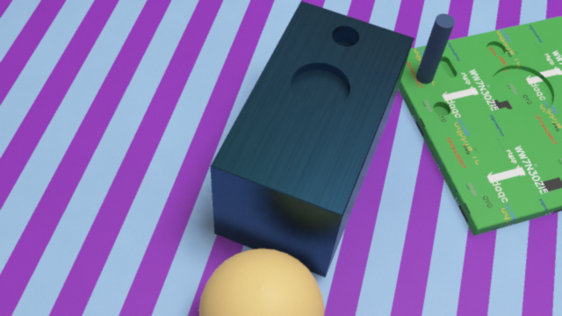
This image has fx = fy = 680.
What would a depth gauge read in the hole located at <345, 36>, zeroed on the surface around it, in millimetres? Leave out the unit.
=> 12
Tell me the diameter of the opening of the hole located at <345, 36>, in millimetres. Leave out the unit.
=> 14
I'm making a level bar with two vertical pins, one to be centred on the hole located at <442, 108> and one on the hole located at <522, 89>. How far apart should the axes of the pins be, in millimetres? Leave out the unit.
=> 55
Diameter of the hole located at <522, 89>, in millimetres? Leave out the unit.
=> 39
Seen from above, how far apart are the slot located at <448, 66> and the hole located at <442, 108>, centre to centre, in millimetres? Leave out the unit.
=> 33
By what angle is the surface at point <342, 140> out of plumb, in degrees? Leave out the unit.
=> 90
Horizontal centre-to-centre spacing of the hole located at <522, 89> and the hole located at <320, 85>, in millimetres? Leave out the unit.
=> 141
